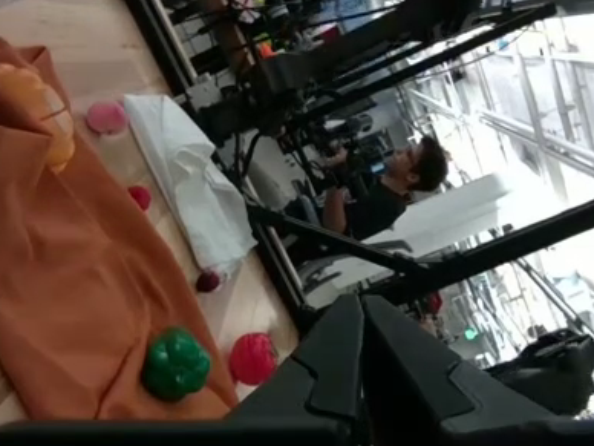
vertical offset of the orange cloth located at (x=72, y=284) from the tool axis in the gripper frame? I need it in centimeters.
down: 8.2 centimeters
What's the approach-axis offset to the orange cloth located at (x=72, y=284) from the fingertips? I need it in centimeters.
roughly 18.8 centimeters
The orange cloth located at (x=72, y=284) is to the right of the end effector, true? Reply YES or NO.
NO
